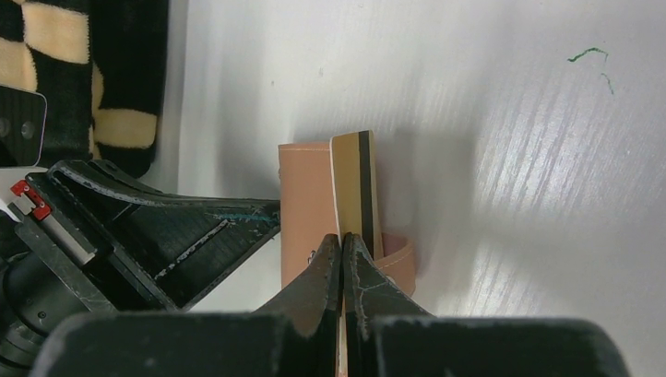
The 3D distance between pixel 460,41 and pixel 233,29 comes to 16.8 cm.
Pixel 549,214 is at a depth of 13.7 cm.
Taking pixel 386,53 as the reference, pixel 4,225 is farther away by 3.8 cm.
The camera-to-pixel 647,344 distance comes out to 11.9 cm.
